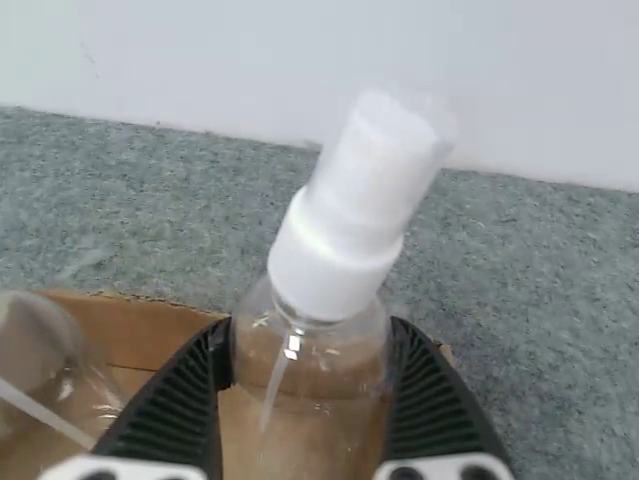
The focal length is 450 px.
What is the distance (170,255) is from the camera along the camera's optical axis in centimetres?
29.0

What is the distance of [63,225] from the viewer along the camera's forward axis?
0.30m

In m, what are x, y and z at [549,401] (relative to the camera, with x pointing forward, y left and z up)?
(0.254, -0.124, -0.090)

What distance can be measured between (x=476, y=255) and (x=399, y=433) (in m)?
0.24

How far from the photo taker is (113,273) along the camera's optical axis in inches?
11.11

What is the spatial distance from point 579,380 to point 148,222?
284 mm

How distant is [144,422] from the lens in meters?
0.08

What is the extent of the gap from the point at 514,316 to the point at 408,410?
21.2 centimetres

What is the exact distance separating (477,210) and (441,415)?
26.9cm

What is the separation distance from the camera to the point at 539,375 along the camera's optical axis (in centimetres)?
26.0

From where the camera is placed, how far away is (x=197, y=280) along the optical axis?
0.28 meters

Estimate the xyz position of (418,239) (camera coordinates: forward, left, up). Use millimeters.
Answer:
(320, -65, 1)

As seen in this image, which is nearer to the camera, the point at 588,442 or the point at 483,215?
the point at 588,442

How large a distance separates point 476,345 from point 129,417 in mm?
226

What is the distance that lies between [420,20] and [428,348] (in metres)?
0.24

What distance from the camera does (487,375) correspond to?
261 mm

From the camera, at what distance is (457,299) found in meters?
0.29

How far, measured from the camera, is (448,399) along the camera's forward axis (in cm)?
9.4

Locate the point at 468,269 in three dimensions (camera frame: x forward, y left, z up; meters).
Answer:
(0.303, -0.095, -0.019)
